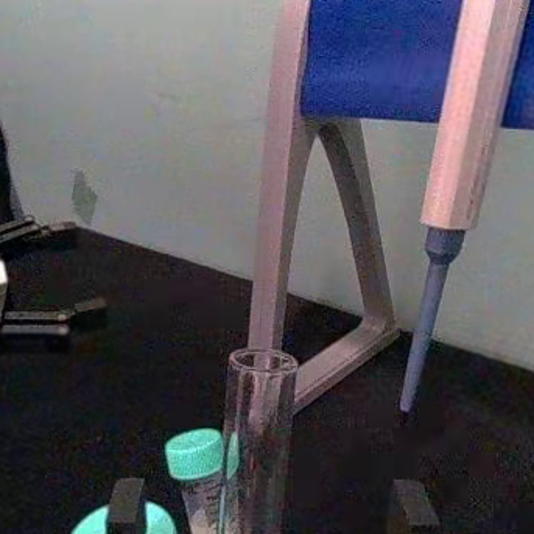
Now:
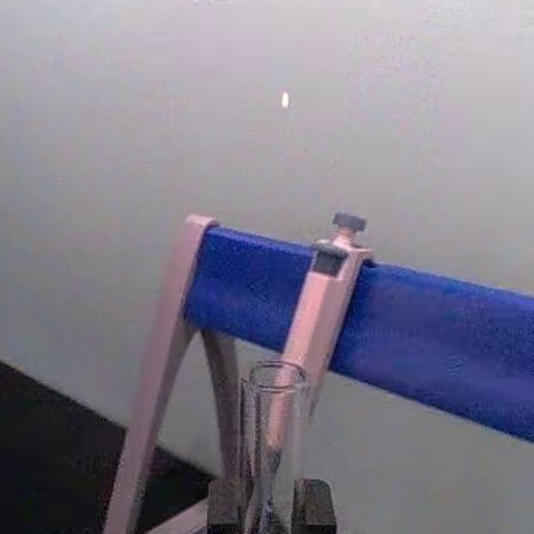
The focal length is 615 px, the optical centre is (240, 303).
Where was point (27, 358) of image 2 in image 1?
[135, 227]
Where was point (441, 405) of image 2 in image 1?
out of view
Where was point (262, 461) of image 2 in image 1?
moved
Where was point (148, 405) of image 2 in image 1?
[274, 224]
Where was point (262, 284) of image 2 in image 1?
[395, 40]
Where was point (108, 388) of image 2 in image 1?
[223, 240]
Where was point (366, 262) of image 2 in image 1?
out of view
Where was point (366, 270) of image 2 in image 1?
out of view
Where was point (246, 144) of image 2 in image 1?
out of view
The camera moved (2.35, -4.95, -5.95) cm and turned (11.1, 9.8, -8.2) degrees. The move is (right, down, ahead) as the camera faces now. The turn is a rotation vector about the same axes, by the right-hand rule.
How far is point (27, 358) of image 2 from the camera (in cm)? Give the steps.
Match in image 1: (135, 227)
Lens distortion: small
Corrected for the turn = (135, 227) rotated by (-11.1, -9.8, 8.2) degrees = (28, 323)
Parallax in y = 323 - 358 = -35 px
Pixels from centre = 323 - 303 = 20 px
Depth = (focal length * move down - pixels from centre * move ahead) / parallax = (615 * (-4.95) - 20 * (-5.95)) / (-35) = (-3044.25 - (-119)) / (-35) = -2925.25 / (-35) = 83.6 cm
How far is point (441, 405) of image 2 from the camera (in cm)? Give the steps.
Match in image 1: out of view, so can't triangulate
Depth by eye ≈ 32.3 cm
